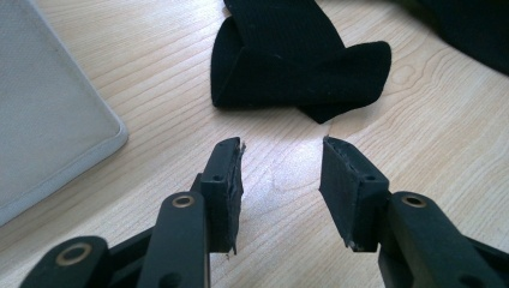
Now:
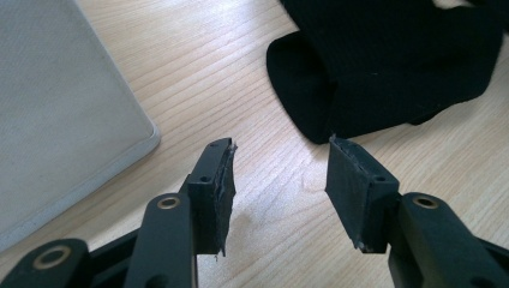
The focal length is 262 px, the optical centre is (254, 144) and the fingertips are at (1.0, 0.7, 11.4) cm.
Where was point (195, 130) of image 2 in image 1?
[165, 128]
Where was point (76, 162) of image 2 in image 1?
[31, 162]
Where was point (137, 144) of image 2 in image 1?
[101, 143]
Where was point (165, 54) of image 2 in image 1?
[135, 49]
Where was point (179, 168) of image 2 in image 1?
[147, 167]
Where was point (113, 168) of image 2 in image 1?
[75, 168]
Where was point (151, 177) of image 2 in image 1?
[117, 176]
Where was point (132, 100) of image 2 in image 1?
[94, 97]
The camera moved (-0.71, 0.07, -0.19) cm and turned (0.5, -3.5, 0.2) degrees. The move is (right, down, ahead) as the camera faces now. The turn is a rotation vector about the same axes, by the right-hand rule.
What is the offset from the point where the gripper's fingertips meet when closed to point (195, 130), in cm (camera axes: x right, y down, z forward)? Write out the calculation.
Match in image 1: (165, 128)
Lens distortion: small
Without the rotation = (165, 128) rotated by (-0.5, 3.5, -0.2) degrees = (182, 131)
Disparity in x = 182 - 195 = -13 px
Pixels from centre = 182 - 254 = -72 px
Depth = (focal length × move right - pixels from centre × move ahead) / disparity = (262 × (-0.71) - (-72) × (-0.19)) / (-13) = (-186.02 - 13.68) / (-13) = -199.7 / (-13) = 15.4 cm
Right of the camera = (x - centre x) × depth / focal length = (195 - 254) × 15.4 / 262 = -3.5 cm
Down from the camera = (y - centre y) × depth / focal length = (130 - 144) × 15.4 / 262 = -0.8 cm
Offset = (right, down, depth) - fingertips = (-3.5, -0.8, 15.4) - (1.0, 0.7, 11.4) = (-4.5, -1.5, 4.0) cm
Would the fingertips close on that exact spot? no
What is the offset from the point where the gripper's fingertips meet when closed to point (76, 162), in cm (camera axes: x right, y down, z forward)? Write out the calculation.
Match in image 1: (31, 162)
Lens distortion: small
Without the rotation = (31, 162) rotated by (-0.5, 3.5, -0.2) degrees = (57, 164)
Disparity in x = 57 - 76 = -19 px
Pixels from centre = 57 - 254 = -197 px
Depth = (focal length × move right - pixels from centre × move ahead) / disparity = (262 × (-0.71) - (-197) × (-0.19)) / (-19) = (-186.02 - 37.43) / (-19) = -223.45 / (-19) = 11.8 cm
Right of the camera ≈ -8.2 cm
Down from the camera ≈ 0.8 cm
Offset = (right, down, depth) - fingertips = (-8.2, 0.8, 11.8) - (1.0, 0.7, 11.4) = (-9.2, 0.1, 0.4) cm
Would the fingertips close on that exact spot? no
